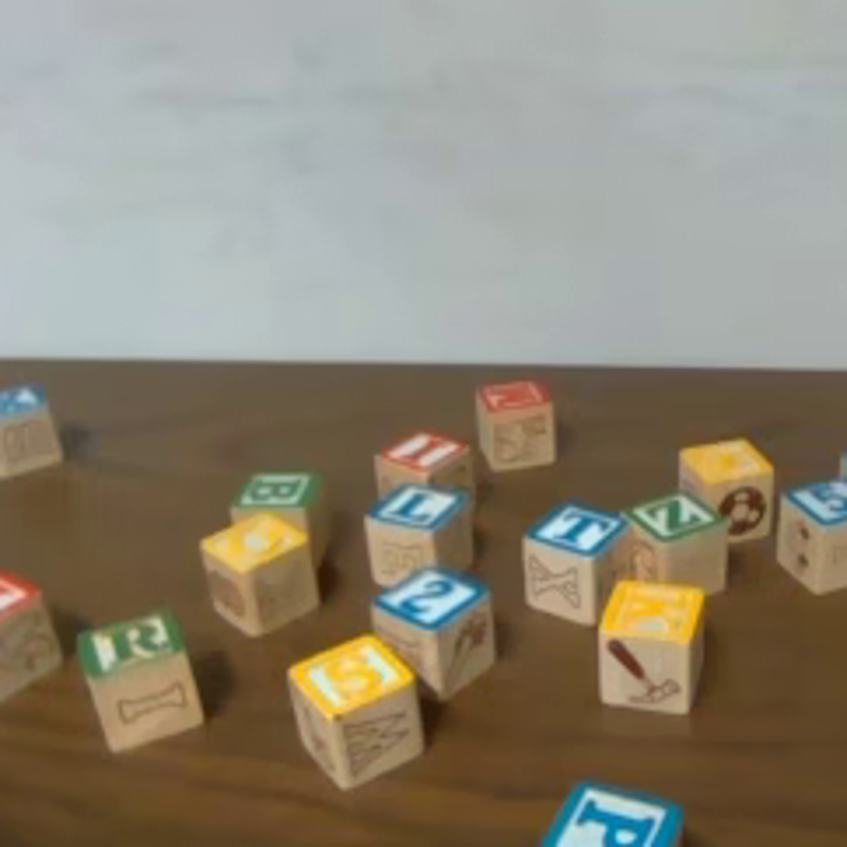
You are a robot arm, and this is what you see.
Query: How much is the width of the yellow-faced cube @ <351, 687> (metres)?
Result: approximately 0.038 meters
